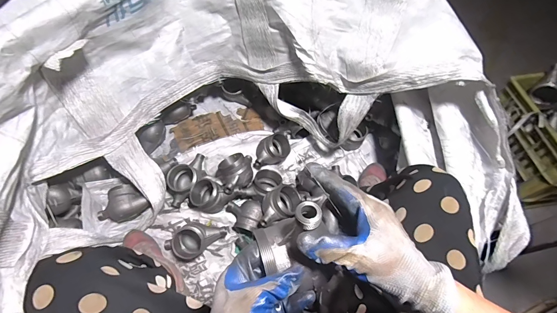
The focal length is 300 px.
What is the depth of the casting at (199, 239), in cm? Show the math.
Edge pixels: (181, 261), (226, 226)
Physical size: about 14.8 cm
Size in the image = sqrt((226 - 181)^2 + (261 - 226)^2) = 57 px
Depth = focal length * physical size / size in the image = 300 * 14.8 / 57 = 77.9 cm
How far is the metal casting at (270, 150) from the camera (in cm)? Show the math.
Edge pixels: (256, 150), (290, 150)
Physical size: about 10.7 cm
Size in the image = 290 - 256 = 34 px
Depth = focal length * physical size / size in the image = 300 * 10.7 / 34 = 94.4 cm
